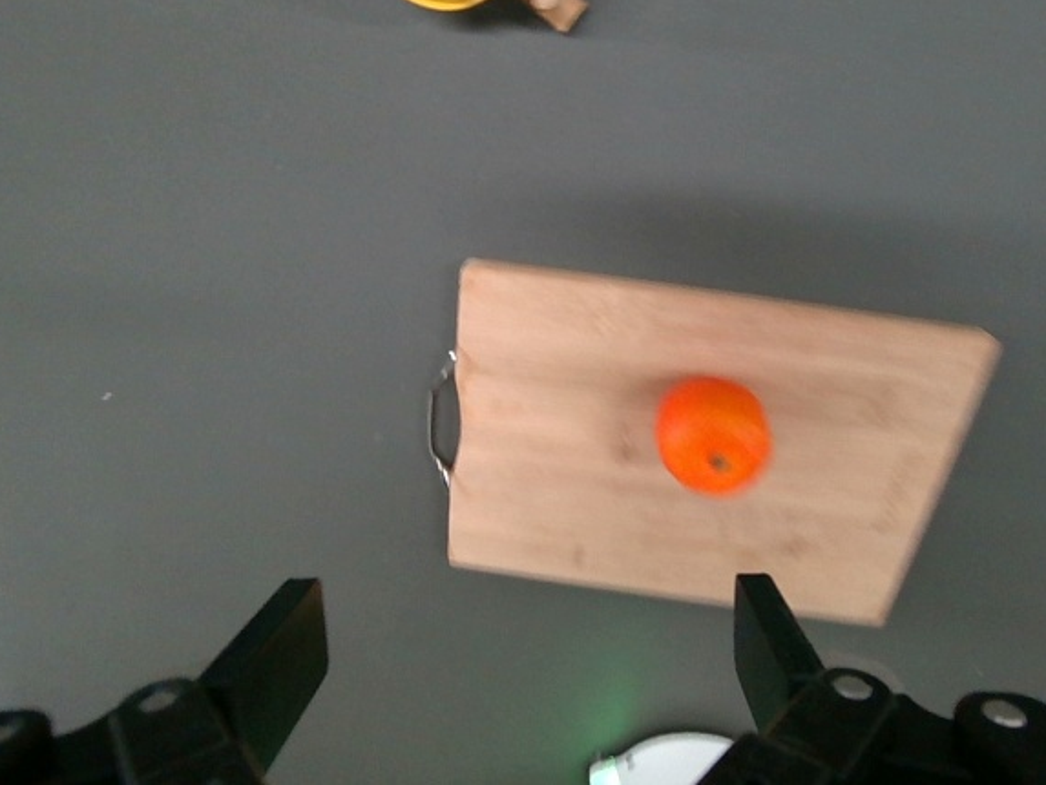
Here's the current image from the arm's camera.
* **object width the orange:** 6.8 cm
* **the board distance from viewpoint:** 50.0 cm
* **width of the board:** 32.8 cm
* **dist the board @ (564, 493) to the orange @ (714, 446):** 13.4 cm
